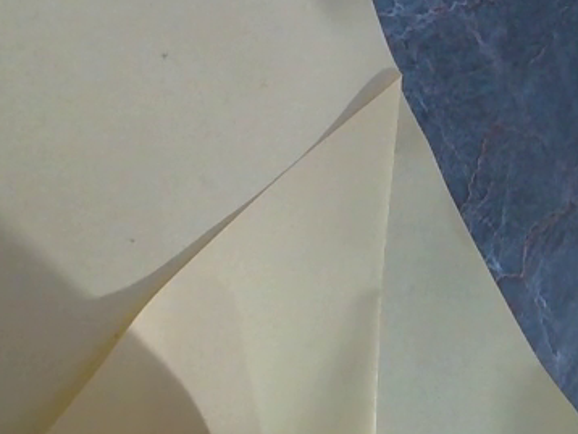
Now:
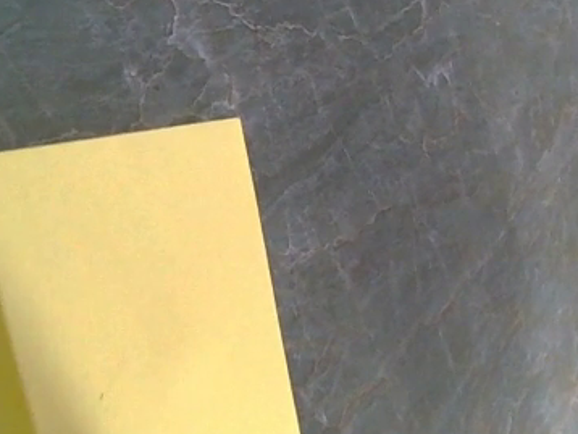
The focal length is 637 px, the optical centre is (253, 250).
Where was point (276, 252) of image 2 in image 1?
[377, 12]
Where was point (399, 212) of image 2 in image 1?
out of view
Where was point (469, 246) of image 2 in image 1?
out of view
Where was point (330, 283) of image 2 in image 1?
[469, 62]
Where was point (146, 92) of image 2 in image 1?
out of view
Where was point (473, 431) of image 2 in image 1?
out of view
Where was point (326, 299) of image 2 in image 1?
[468, 86]
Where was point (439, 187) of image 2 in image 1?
out of view
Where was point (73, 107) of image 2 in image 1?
out of view
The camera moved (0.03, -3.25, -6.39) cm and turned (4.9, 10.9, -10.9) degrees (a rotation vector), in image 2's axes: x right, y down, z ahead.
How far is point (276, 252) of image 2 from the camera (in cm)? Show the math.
Match in image 1: (377, 12)
Lens distortion: small
Without the rotation = (377, 12) rotated by (-4.9, -10.9, 10.9) degrees = (289, 92)
Disparity in y = 92 - 252 = -160 px
Pixels from centre = 92 - 250 = -158 px
Depth = (focal length * move down - pixels from centre * move ahead) / disparity = (637 * (-3.25) - (-158) * (-6.39)) / (-160) = (-2070.25 - 1009.62) / (-160) = -3079.87 / (-160) = 19.2 cm
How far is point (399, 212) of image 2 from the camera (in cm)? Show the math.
Match in image 1: out of view, so can't triangulate
Depth: about 24.4 cm
